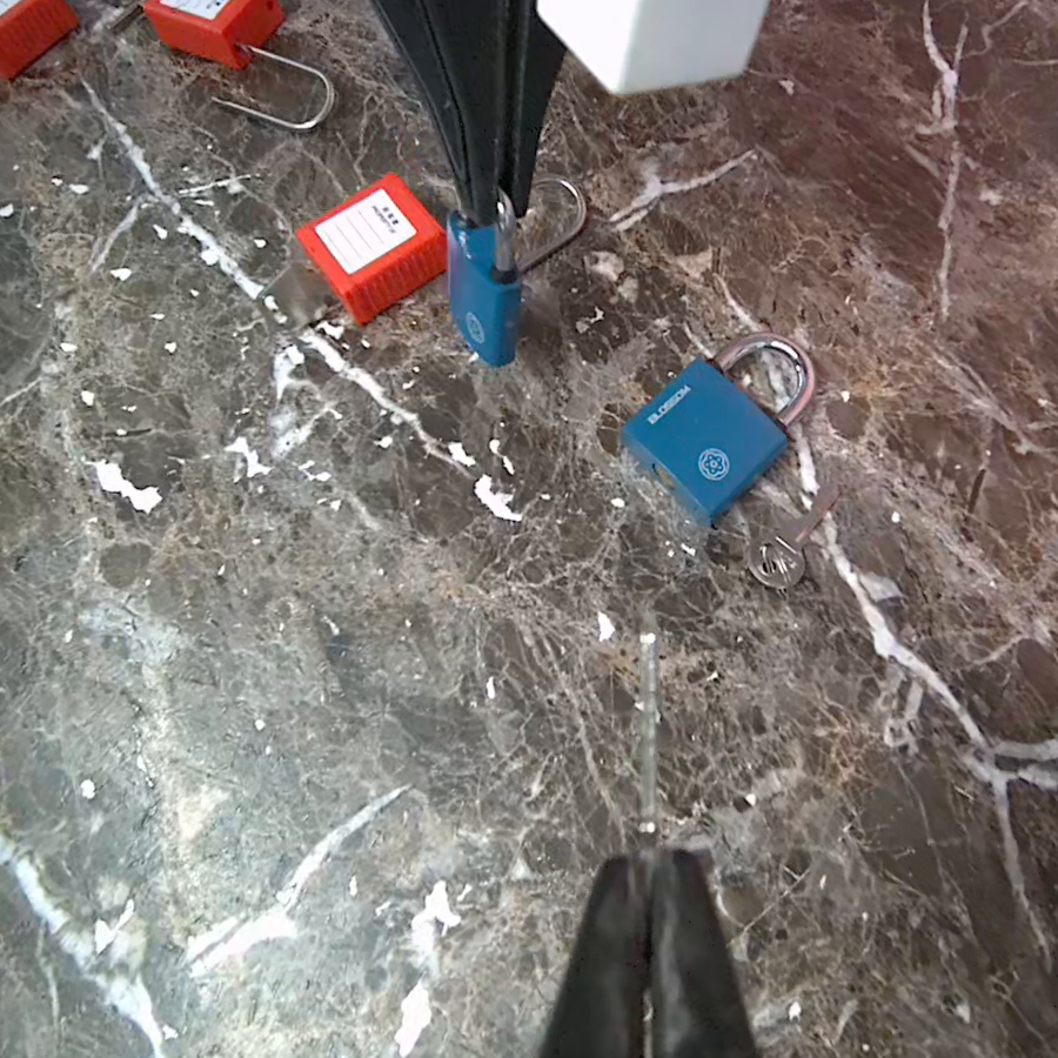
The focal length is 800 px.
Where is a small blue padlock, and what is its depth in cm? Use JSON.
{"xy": [707, 441], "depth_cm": 27.0}
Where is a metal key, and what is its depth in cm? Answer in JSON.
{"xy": [778, 558], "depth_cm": 26.5}
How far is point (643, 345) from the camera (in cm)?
30.5
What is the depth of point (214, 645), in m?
0.26
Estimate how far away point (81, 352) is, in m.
0.31
